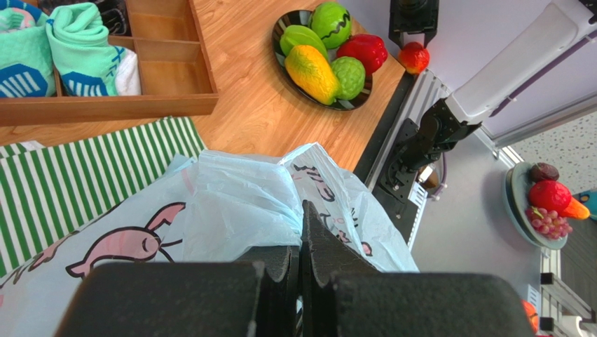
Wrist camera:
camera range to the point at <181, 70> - 44.5 centimeters
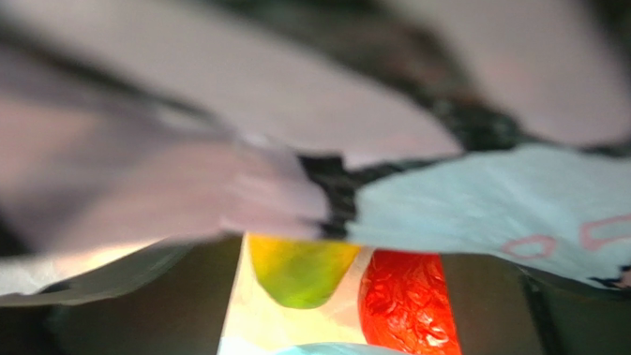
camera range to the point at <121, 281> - 8.3 centimeters
